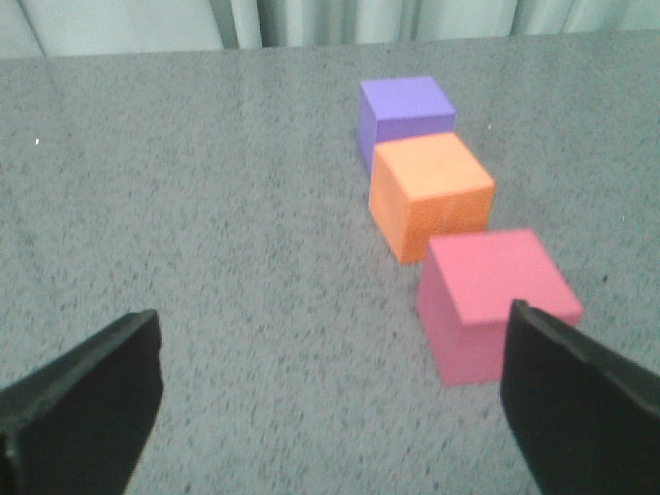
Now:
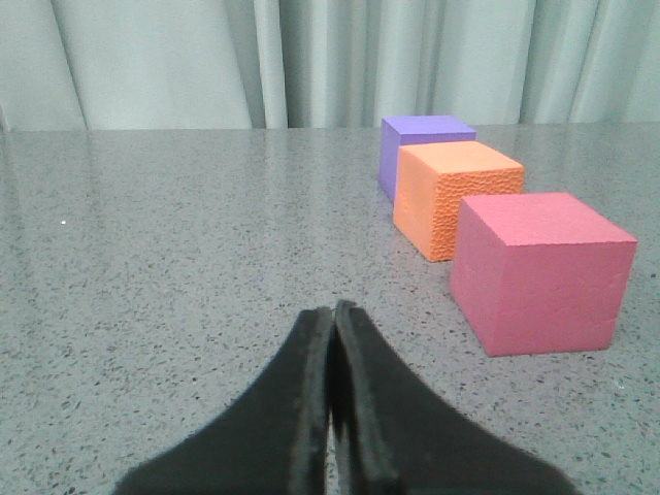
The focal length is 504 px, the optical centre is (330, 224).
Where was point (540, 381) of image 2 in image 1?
[485, 415]
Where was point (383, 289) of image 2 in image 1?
[355, 303]
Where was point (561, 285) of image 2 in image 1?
hidden
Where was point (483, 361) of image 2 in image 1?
[438, 392]
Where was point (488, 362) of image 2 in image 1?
[443, 393]
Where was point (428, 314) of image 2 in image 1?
[394, 335]
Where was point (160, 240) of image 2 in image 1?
[141, 239]
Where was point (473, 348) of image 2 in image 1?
[432, 376]
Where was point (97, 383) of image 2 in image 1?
hidden
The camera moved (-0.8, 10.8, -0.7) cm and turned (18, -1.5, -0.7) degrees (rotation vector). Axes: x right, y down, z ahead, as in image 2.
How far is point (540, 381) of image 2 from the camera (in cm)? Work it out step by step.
In image 1: (485, 415)
Lens distortion: small
Without the rotation = (485, 415) rotated by (-18, 1.5, 0.7) degrees = (529, 634)
Parallax in y = 634 − 381 = 253 px
Pixels from centre = 634 − 224 = 410 px
Depth = (focal length × move down − pixels from centre × move ahead) / parallax = (504 × 10.8 − 410 × (-0.7)) / 253 = (5443.2 − (-287)) / 253 = 5730.2 / 253 = 22.6 cm
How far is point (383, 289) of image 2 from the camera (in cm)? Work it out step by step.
In image 1: (355, 303)
Lens distortion: small
Without the rotation = (355, 303) rotated by (-18, 1.5, 0.7) degrees = (370, 481)
Parallax in y = 481 − 289 = 192 px
Pixels from centre = 481 − 224 = 257 px
Depth = (focal length × move down − pixels from centre × move ahead) / parallax = (504 × 10.8 − 257 × (-0.7)) / 192 = (5443.2 − (-179.9)) / 192 = 5623.1 / 192 = 29.3 cm
